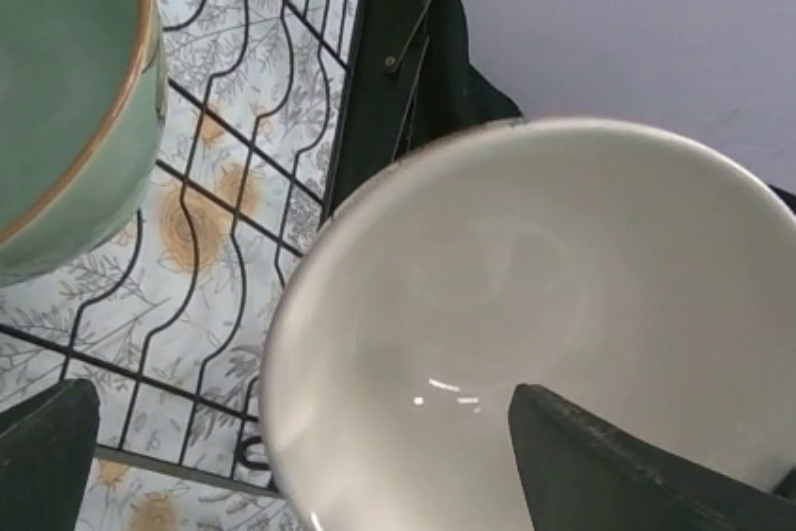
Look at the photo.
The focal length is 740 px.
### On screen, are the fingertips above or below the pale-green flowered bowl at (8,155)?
below

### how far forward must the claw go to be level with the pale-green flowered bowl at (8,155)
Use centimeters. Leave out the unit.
9.3

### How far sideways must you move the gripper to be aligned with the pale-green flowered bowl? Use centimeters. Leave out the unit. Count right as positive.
-8.8

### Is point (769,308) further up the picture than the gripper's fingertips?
yes

